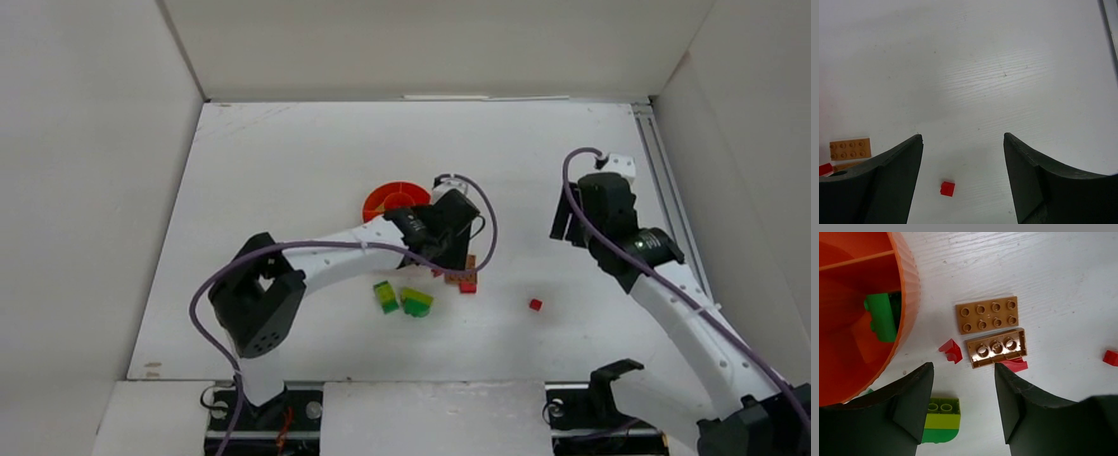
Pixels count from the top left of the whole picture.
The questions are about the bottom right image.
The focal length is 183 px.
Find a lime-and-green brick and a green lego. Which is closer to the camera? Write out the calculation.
Lime-and-green brick: at (941, 419), depth: about 19.7 cm
Green lego: at (882, 318), depth: about 11.7 cm
Comparison: 11.7 < 19.7
Answer: green lego
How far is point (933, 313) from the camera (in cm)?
19.2
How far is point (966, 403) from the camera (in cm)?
23.0
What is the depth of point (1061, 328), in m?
0.215
